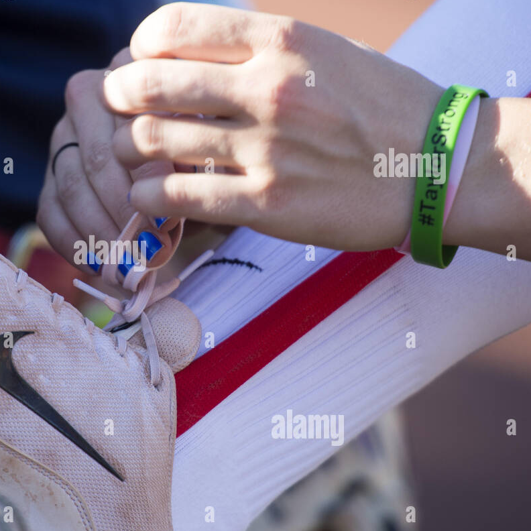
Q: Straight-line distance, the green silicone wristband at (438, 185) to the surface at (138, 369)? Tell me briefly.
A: 0.136m
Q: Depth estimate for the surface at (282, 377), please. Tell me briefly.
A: Looks like 0.515m.
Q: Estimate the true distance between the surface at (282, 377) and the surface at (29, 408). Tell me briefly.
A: It's about 0.113m.
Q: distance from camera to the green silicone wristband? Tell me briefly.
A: Estimated at 0.456m.
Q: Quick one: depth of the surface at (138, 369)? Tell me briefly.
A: Looks like 0.497m.
